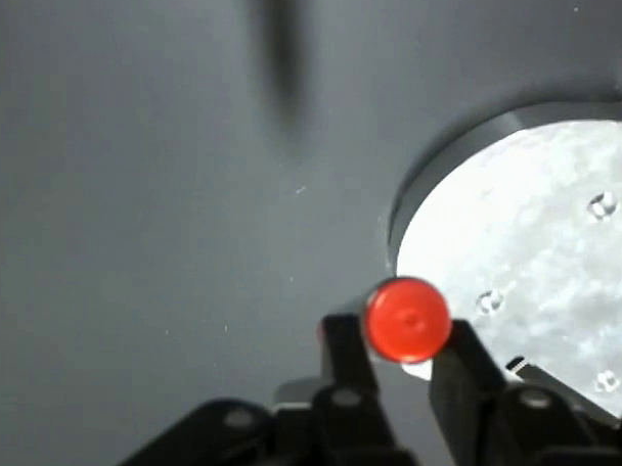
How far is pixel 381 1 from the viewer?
313mm

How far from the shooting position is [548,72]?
34.0 centimetres

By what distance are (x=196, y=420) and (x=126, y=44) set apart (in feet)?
0.746

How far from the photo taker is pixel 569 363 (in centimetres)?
42.3

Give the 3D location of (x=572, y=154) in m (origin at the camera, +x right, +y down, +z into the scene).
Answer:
(0.115, -0.034, 0.343)

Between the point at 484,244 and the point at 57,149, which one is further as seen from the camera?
the point at 484,244

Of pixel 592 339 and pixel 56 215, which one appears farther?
pixel 592 339

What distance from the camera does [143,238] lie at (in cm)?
36.4

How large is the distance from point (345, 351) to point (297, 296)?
249 mm

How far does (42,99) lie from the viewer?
31.8 centimetres

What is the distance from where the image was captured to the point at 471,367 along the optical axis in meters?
0.145

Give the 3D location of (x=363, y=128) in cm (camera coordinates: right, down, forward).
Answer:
(2.3, -4.7, 34.5)

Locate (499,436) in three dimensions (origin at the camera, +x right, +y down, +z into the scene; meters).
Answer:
(0.032, 0.035, 0.127)

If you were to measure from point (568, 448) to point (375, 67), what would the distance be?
0.801 feet

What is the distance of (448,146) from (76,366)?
232mm

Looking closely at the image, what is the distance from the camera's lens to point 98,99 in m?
0.321

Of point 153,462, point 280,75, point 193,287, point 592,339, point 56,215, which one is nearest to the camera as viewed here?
point 153,462

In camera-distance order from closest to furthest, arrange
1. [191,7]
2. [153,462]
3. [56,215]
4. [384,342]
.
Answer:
[153,462]
[384,342]
[191,7]
[56,215]

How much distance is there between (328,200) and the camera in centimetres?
36.5

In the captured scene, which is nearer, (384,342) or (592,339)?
(384,342)

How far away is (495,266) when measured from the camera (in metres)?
0.375

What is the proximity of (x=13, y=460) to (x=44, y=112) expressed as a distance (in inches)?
9.57

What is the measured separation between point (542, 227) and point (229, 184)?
150 millimetres
